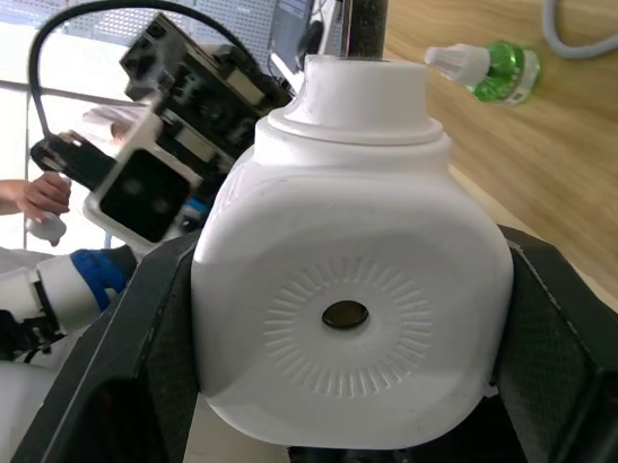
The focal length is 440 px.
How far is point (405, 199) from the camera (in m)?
0.069
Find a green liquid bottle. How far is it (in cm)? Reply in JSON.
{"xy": [498, 72], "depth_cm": 31.9}
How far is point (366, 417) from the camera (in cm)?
8.5
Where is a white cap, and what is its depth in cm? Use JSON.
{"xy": [463, 62], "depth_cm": 31.5}
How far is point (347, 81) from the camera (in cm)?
7.1
